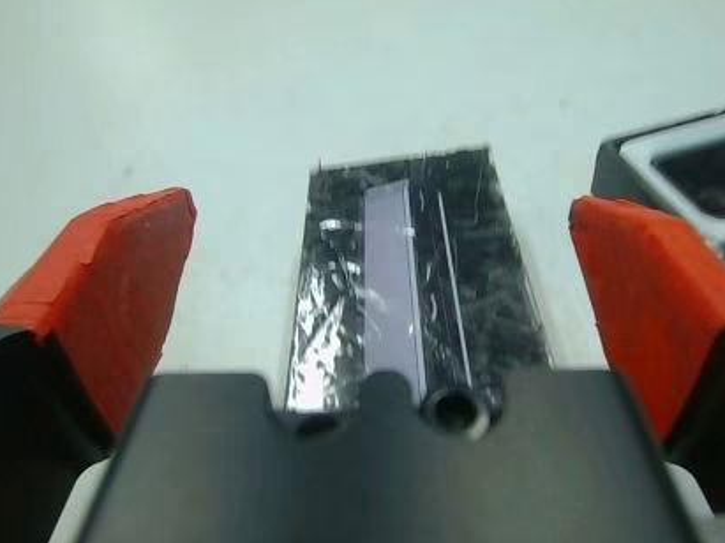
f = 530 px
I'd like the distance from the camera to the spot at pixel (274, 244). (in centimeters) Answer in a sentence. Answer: From where the picture was taken, the spot at pixel (274, 244) is about 17.2 centimeters away.
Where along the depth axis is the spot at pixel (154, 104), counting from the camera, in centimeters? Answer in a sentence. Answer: In this image, the depth of the spot at pixel (154, 104) is roughly 25.6 centimeters.
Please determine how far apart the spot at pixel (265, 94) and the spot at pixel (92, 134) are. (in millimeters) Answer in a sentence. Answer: The 3D distance between the spot at pixel (265, 94) and the spot at pixel (92, 134) comes to 80 millimeters.
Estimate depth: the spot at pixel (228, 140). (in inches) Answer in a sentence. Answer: The z-distance from the camera to the spot at pixel (228, 140) is 8.7 inches.
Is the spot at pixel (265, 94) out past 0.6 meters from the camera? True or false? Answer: False
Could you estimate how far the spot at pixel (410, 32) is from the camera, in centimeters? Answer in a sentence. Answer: The camera is separated from the spot at pixel (410, 32) by 27.0 centimeters.
